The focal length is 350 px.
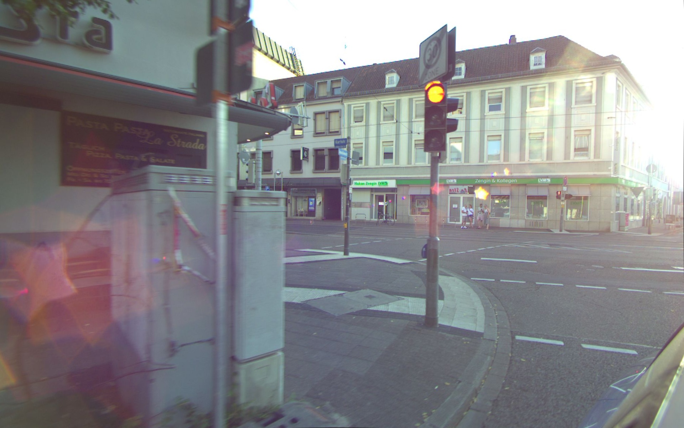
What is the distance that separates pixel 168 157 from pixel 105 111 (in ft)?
3.36

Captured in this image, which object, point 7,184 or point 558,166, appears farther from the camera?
point 558,166

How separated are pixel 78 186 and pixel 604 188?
97.9ft

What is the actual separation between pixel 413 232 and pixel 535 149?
47.9ft

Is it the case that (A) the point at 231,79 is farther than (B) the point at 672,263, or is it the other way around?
(B) the point at 672,263

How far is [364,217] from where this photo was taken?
3234 centimetres

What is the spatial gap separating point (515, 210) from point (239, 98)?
28984 mm

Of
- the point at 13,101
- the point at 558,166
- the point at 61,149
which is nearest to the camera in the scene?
the point at 13,101

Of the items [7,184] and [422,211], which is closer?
[7,184]

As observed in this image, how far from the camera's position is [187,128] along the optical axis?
19.2 feet

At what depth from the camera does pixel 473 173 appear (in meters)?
28.4

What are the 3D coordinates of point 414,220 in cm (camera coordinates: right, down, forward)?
(664, 92, 3039)

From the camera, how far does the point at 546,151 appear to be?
26251 mm

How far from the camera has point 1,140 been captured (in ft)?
14.6

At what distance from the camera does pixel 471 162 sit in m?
28.4

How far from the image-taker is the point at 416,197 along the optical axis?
32023mm

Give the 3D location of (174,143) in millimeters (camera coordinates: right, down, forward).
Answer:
(-2657, -1042, 5746)

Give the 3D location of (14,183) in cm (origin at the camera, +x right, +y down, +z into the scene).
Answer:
(-411, -33, 451)

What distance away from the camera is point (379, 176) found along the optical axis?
3178 centimetres

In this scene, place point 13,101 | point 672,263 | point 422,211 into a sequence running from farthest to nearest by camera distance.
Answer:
point 422,211 > point 672,263 > point 13,101

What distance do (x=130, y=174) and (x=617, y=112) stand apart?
30.2 m

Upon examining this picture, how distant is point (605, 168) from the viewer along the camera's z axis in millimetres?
24754

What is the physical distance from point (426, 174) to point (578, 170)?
1079 cm
